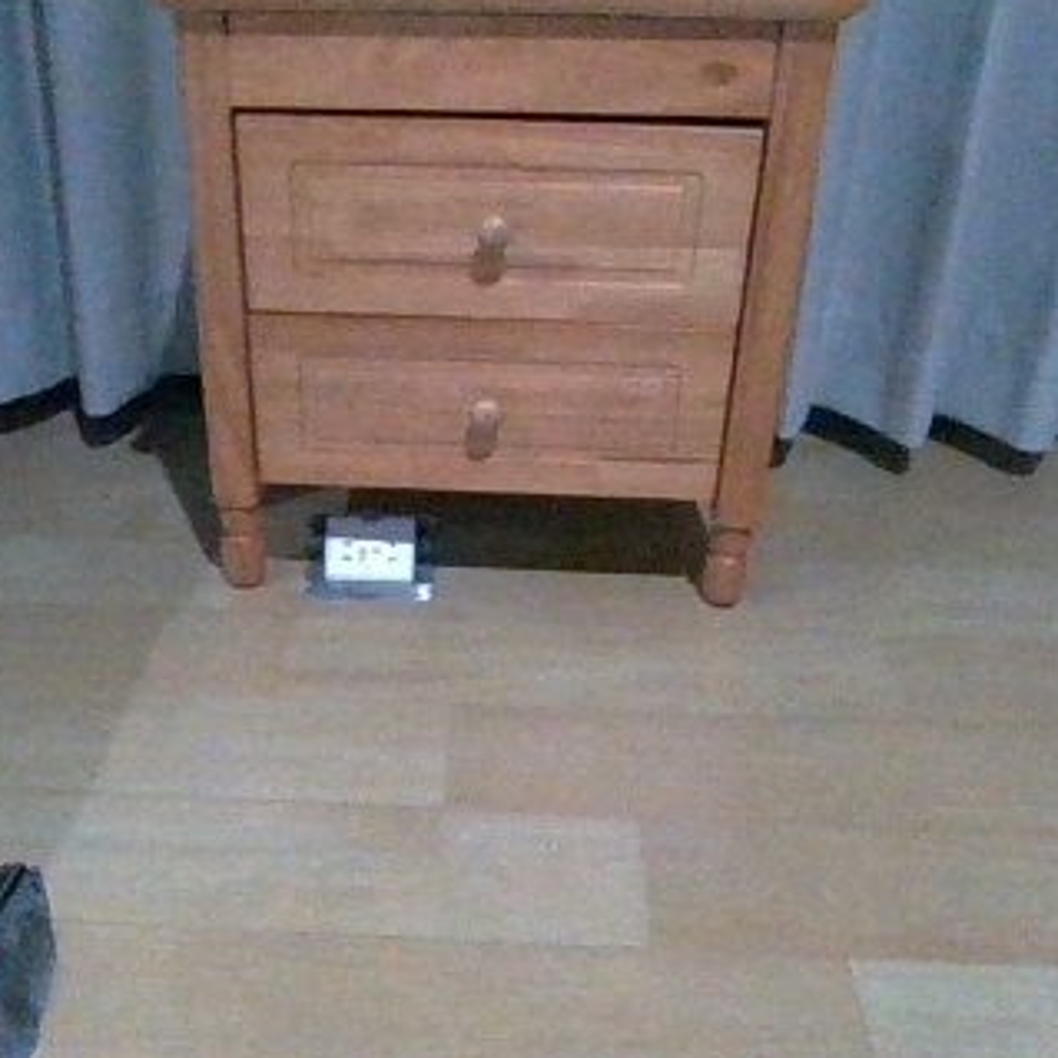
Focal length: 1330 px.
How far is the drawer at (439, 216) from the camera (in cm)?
95.8
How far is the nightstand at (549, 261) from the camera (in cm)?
96.6
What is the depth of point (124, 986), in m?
0.782
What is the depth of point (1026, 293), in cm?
128.1
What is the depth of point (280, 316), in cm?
100.6
